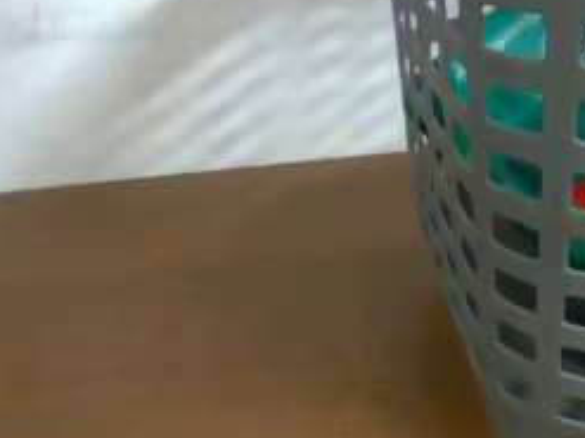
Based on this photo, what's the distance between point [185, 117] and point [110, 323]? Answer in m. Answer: Approximately 0.219 m
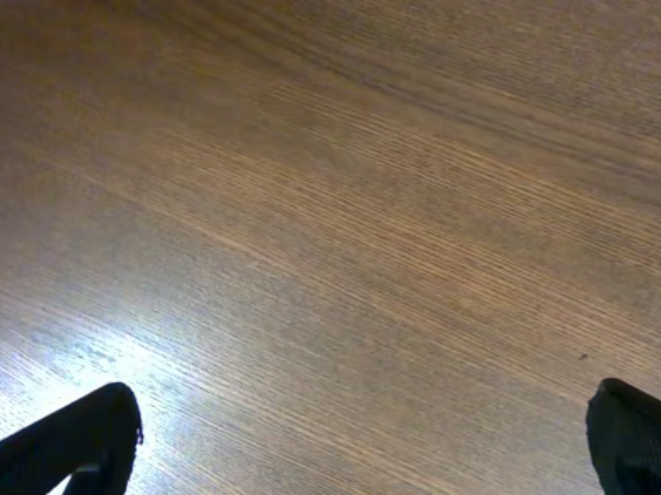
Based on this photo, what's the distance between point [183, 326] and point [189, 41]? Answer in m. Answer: Approximately 0.165 m
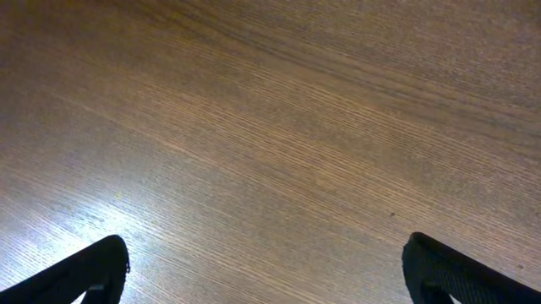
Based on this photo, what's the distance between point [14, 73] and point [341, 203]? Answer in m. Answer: Approximately 0.339 m
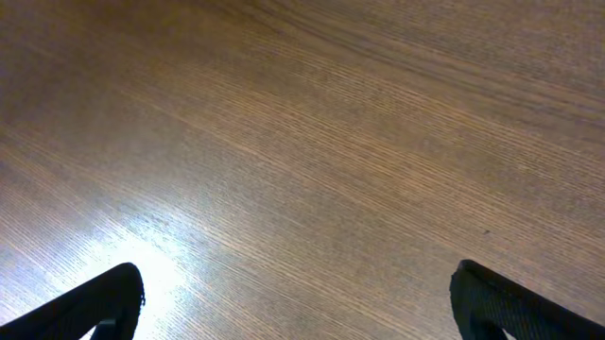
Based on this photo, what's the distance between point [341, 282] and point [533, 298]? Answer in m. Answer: Approximately 0.172 m
